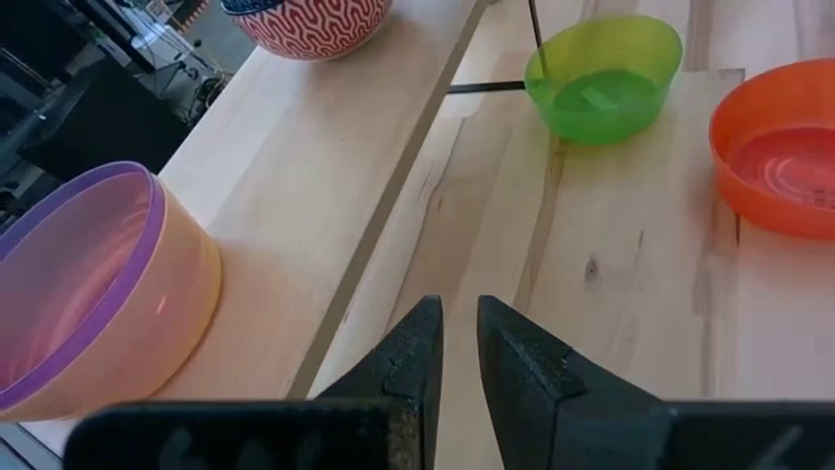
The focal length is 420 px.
What's the left/right, up/down, in/out move that gets the jaws onto the orange bowl located at 773,123? Roughly is fine.
Answer: right by 9 inches / up by 1 inch / forward by 8 inches
By how much should the gripper move forward to bring its tips level with the patterned bowl located at 308,30? Roughly is fine.
Answer: roughly 7 inches
Tell me the sideways offset of the patterned bowl located at 308,30 relative to the end effector. Roughly is fine.
Answer: left by 3 inches
